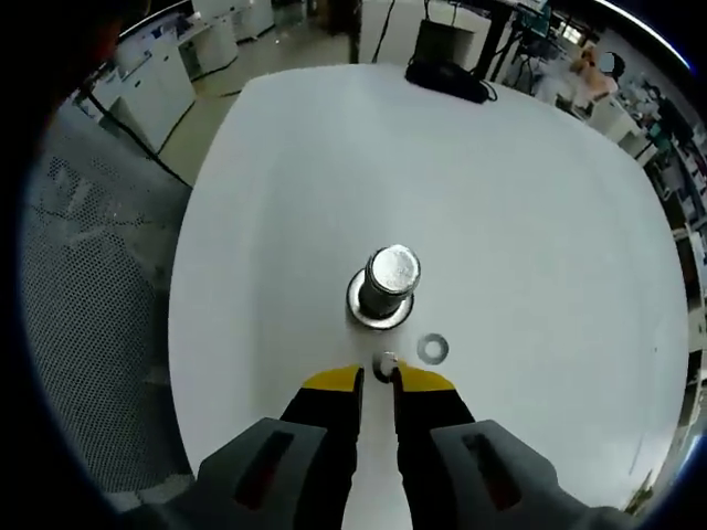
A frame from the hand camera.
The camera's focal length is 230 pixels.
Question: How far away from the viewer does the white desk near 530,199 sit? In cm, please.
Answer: 17.8 centimeters

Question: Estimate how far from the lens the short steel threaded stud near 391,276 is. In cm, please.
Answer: 7.5 centimeters

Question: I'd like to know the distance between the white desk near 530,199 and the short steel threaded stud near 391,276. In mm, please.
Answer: 188 millimeters

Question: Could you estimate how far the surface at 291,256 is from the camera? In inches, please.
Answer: 5.7 inches

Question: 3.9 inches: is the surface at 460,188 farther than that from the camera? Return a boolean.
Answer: true

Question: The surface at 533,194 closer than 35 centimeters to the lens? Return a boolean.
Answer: true

